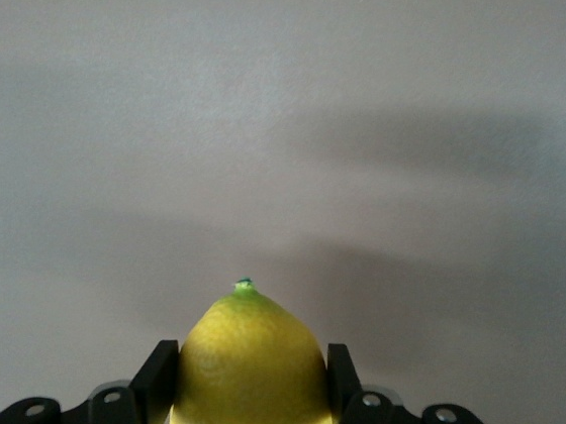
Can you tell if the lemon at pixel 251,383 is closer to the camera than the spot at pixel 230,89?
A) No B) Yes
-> B)
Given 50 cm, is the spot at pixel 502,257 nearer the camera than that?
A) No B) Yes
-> B)
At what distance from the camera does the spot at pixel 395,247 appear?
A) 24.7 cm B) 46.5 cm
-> A)
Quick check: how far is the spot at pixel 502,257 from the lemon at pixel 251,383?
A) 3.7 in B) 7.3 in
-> B)
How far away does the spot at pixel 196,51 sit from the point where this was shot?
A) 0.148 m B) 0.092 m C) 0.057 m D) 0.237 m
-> D)
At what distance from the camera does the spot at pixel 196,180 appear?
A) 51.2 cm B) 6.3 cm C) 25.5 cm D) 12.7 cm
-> C)
